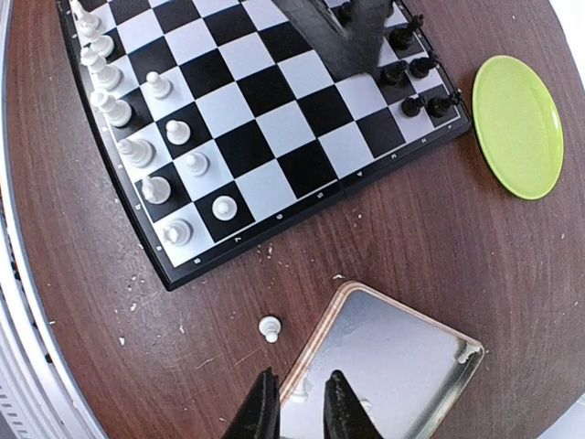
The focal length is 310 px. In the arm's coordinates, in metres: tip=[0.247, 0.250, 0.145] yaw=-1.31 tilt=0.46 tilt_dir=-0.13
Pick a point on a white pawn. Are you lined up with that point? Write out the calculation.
White pawn: pixel (116, 110)
Going straight down, the gripper lands at: (267, 294)
Error right in the image ≈ -0.105 m
Error up in the image ≈ 0.129 m
Image right, in the arm's axes = (cos(yaw), sin(yaw)) = (cos(-1.31), sin(-1.31)) = (0.258, -0.966)
Image up, in the arm's axes = (-sin(yaw), cos(yaw)) = (0.966, 0.258)
Move = error right × image right + error up × image up = -0.105 × (0.258, -0.966) + 0.129 × (0.966, 0.258) = (0.098, 0.135) m
New position = tip + move = (0.247, 0.250) + (0.098, 0.135) = (0.345, 0.385) m
Length of the move = √(0.098² + 0.135²) = 0.167 m
Lined up (within 0.02 m)? 0.167 ≥ 0.02, so no
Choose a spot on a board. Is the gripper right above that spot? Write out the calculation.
Board: pixel (293, 139)
Going straight down, the gripper lands at: (267, 294)
Error right in the image ≈ 0.018 m
Error up in the image ≈ 0.109 m
Image right, in the arm's axes = (cos(yaw), sin(yaw)) = (cos(-1.31), sin(-1.31)) = (0.258, -0.966)
Image up, in the arm's axes = (-sin(yaw), cos(yaw)) = (0.966, 0.258)
Move = error right × image right + error up × image up = 0.018 × (0.258, -0.966) + 0.109 × (0.966, 0.258) = (0.110, 0.011) m
New position = tip + move = (0.247, 0.250) + (0.110, 0.011) = (0.357, 0.261) m
Length of the move = √(0.110² + 0.011²) = 0.111 m
Lined up (within 0.02 m)? 0.111 ≥ 0.02, so no
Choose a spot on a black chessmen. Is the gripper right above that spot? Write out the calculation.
Black chessmen: pixel (400, 37)
Going straight down, the gripper lands at: (267, 294)
Error right in the image ≈ 0.107 m
Error up in the image ≈ 0.202 m
Image right, in the arm's axes = (cos(yaw), sin(yaw)) = (cos(-1.31), sin(-1.31)) = (0.258, -0.966)
Image up, in the arm's axes = (-sin(yaw), cos(yaw)) = (0.966, 0.258)
Move = error right × image right + error up × image up = 0.107 × (0.258, -0.966) + 0.202 × (0.966, 0.258) = (0.223, -0.051) m
New position = tip + move = (0.247, 0.250) + (0.223, -0.051) = (0.470, 0.199) m
Length of the move = √(0.223² + (-0.051)²) = 0.229 m
Lined up (within 0.02 m)? 0.229 ≥ 0.02, so no
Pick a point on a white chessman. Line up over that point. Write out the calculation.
White chessman: pixel (108, 75)
Going straight down, the gripper lands at: (267, 294)
Error right in the image ≈ -0.115 m
Error up in the image ≈ 0.157 m
Image right, in the arm's axes = (cos(yaw), sin(yaw)) = (cos(-1.31), sin(-1.31)) = (0.258, -0.966)
Image up, in the arm's axes = (-sin(yaw), cos(yaw)) = (0.966, 0.258)
Move = error right × image right + error up × image up = -0.115 × (0.258, -0.966) + 0.157 × (0.966, 0.258) = (0.122, 0.152) m
New position = tip + move = (0.247, 0.250) + (0.122, 0.152) = (0.369, 0.402) m
Length of the move = √(0.122² + 0.152²) = 0.195 m
Lined up to begin with (within 0.02 m)? 0.195 ≥ 0.02, so no
